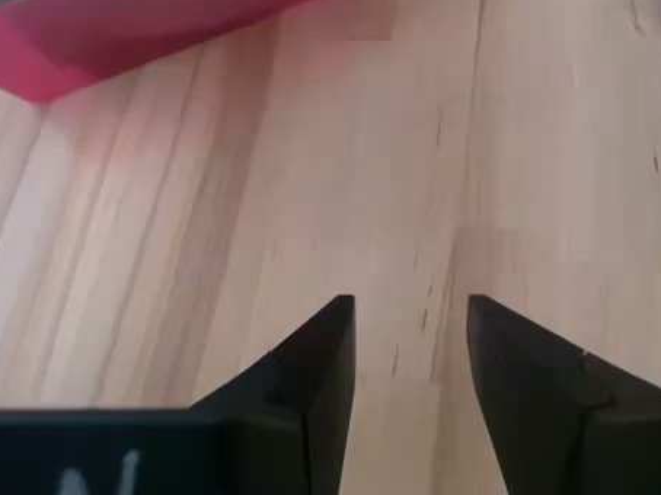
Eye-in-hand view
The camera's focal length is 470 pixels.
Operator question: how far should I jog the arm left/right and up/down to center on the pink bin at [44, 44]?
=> Left 0.188 m, up 0.068 m
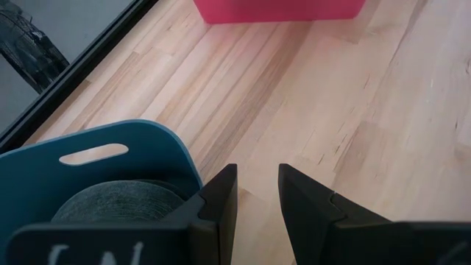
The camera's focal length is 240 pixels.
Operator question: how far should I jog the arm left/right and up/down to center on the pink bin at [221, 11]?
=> Left 0.035 m, up 0.108 m
